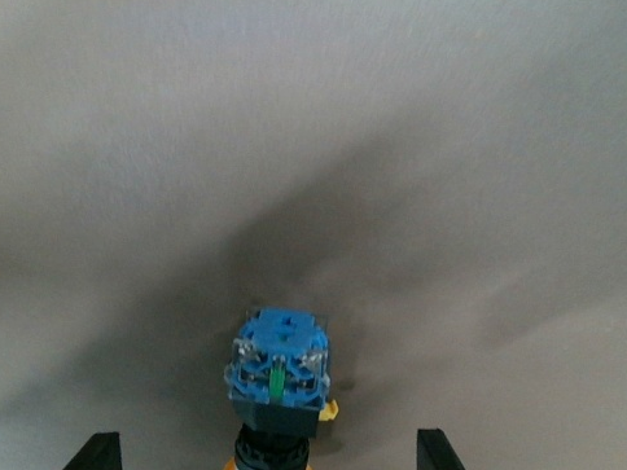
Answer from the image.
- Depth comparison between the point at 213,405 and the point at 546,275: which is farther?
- The point at 213,405, it's more distant.
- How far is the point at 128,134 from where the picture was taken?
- It's 17.5 cm away.
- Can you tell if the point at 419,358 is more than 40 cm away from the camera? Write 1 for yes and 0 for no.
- 0
